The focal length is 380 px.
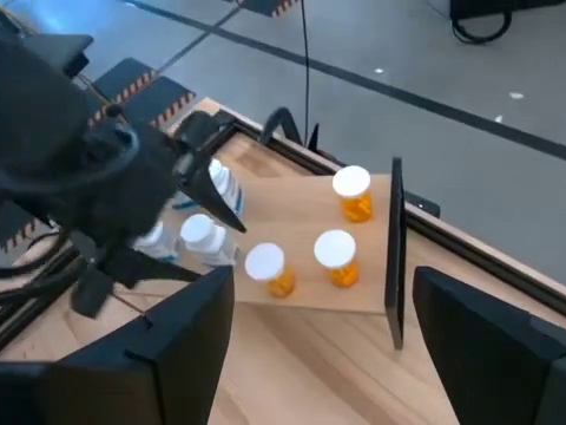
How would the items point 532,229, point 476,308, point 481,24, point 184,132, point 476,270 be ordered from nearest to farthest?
point 476,308 → point 184,132 → point 476,270 → point 532,229 → point 481,24

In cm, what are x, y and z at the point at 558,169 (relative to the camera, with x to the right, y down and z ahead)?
(112.1, -17.5, 151.6)

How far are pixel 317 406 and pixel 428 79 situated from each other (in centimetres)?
191.3

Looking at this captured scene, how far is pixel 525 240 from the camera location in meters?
1.395

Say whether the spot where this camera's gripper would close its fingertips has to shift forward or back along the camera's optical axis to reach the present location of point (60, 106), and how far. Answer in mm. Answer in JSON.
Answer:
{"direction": "forward", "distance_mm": 104}

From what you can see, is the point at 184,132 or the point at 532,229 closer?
the point at 184,132

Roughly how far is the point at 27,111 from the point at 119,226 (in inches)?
3.98

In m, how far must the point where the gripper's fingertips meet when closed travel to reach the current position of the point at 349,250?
0.299

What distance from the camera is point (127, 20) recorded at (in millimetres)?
3511

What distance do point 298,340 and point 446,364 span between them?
1.706 feet

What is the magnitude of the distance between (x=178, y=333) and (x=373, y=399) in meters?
0.516

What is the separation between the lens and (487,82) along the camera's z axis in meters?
1.875

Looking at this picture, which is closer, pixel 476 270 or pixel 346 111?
pixel 476 270

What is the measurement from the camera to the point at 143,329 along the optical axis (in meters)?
0.068

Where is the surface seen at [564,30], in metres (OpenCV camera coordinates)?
(1.453, -0.941, 1.923)

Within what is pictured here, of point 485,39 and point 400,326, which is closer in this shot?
point 400,326

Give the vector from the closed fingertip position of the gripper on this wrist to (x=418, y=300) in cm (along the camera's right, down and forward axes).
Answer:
(2.3, 0.5, -0.6)

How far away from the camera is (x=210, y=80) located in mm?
2606

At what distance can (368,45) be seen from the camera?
7.597ft

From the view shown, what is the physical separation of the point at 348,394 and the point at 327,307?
0.536 feet

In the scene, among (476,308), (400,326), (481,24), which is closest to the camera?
(476,308)

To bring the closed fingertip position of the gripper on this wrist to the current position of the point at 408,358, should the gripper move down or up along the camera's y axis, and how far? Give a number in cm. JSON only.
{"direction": "down", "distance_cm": 18.3}

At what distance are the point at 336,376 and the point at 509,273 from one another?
0.938 ft

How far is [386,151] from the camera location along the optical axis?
1819mm

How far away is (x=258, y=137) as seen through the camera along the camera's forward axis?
84.8cm

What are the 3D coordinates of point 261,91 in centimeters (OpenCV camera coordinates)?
(-13.3, -74.8, 237.5)

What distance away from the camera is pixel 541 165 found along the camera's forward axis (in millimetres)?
1542
